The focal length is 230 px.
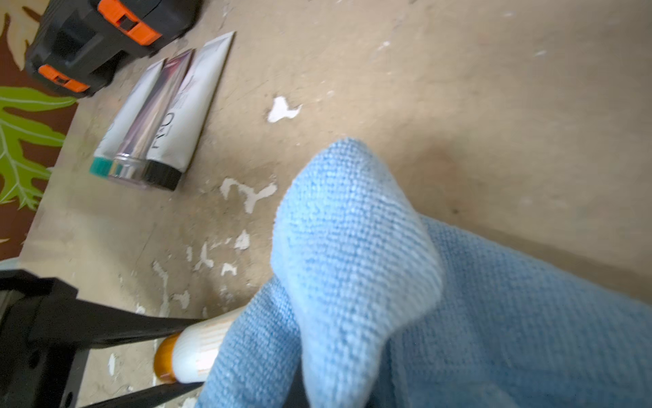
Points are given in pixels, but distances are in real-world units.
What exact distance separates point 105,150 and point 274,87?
0.753 ft

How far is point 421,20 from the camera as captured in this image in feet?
0.452

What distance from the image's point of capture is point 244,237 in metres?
0.170

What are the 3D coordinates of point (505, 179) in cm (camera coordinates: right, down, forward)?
(8.1, -1.0, 10.2)

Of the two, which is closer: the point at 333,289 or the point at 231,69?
the point at 333,289

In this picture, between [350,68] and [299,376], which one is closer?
[299,376]

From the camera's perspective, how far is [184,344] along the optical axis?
0.134 meters

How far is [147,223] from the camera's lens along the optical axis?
24.1 centimetres

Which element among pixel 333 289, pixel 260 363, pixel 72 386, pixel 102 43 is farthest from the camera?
pixel 102 43

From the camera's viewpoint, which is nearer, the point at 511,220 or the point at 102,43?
the point at 511,220

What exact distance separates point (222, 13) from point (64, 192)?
407mm

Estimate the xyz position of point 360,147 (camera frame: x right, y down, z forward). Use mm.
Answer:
(12, -17, 76)

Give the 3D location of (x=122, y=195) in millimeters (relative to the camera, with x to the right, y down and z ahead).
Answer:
(-251, -9, 283)

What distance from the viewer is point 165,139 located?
7.91 inches

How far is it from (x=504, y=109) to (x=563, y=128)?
0.023m

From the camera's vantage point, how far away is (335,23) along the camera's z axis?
0.170m

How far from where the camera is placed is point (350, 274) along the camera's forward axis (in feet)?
0.197

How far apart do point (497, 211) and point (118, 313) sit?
20.6cm

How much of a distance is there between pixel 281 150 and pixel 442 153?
0.353 ft

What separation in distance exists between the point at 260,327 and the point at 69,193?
496 millimetres

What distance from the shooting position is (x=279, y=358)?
89 mm

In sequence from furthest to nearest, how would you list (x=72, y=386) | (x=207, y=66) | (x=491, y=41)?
(x=207, y=66) → (x=72, y=386) → (x=491, y=41)

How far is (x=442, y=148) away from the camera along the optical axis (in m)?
0.117
